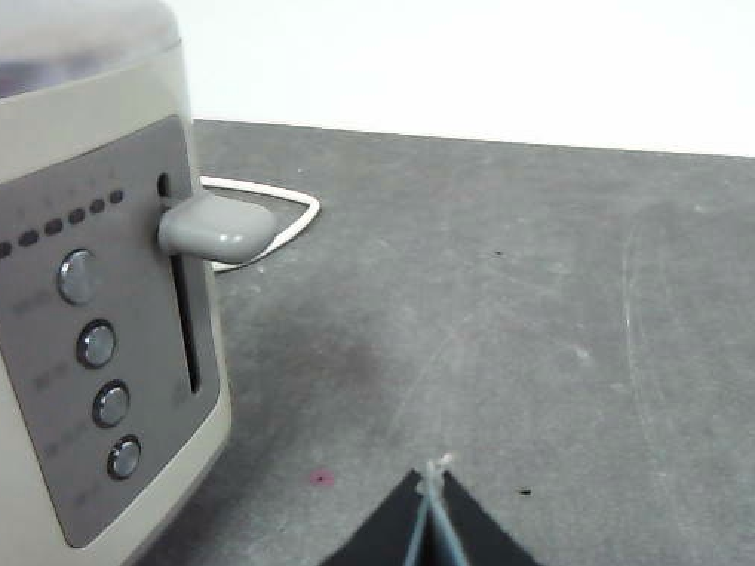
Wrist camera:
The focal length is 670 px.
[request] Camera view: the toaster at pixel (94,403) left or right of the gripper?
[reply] left
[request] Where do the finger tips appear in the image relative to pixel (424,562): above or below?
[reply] above
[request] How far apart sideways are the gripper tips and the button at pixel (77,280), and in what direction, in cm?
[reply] left 9.2
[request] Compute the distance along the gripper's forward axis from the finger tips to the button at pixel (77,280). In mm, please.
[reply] 51
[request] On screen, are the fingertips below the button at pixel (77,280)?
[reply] yes
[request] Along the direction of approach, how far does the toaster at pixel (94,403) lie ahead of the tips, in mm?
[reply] 54
